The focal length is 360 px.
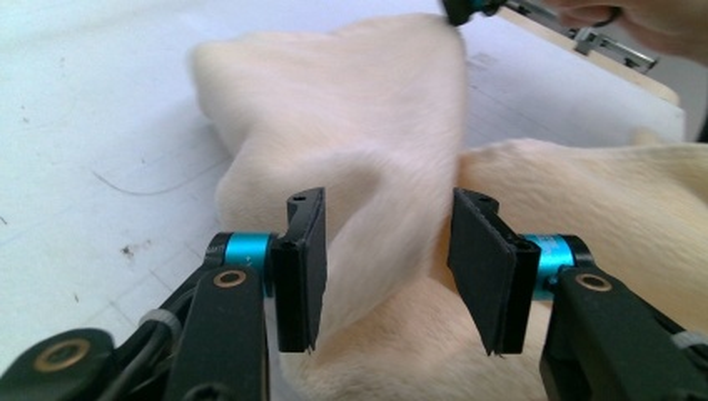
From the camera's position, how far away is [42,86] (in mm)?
224

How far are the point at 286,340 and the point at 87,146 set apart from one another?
19.6 centimetres

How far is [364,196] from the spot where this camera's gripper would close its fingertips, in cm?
1.7

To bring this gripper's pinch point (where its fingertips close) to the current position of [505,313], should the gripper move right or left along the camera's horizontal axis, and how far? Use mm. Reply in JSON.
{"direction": "right", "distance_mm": 22}

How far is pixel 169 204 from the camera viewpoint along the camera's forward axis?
0.19m

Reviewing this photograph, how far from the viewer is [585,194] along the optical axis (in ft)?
0.47

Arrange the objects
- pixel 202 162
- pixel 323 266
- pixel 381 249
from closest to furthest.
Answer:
1. pixel 323 266
2. pixel 381 249
3. pixel 202 162

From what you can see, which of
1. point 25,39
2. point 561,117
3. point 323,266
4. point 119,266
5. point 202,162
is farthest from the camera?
point 561,117

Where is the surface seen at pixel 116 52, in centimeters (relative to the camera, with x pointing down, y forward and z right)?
(-10.7, 25.9, -17.2)

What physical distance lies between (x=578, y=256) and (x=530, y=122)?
28.0 cm

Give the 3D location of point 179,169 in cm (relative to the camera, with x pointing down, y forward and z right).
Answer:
(-1.8, 20.7, -10.0)

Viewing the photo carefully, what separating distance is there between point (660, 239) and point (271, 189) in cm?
14.6

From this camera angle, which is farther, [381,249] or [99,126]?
[99,126]

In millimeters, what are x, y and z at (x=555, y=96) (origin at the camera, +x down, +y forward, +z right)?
(-105, 362, 202)

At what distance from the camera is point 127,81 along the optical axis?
24.3cm

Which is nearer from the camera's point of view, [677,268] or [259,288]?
[259,288]

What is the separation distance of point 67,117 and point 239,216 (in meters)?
0.14

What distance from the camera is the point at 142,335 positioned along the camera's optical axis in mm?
60

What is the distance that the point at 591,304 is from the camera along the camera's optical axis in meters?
0.06

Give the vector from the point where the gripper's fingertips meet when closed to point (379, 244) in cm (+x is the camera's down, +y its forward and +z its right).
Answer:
(0.6, -0.1, -0.2)

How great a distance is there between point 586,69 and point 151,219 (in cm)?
47.6

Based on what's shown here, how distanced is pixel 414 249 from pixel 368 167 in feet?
0.11

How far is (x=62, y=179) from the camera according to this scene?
0.19 meters

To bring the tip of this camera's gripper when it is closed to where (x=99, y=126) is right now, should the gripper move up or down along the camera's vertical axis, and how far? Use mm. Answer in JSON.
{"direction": "up", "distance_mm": 52}

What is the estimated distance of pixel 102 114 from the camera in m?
0.22

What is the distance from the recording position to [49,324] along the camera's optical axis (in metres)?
0.15

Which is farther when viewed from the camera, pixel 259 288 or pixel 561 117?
pixel 561 117
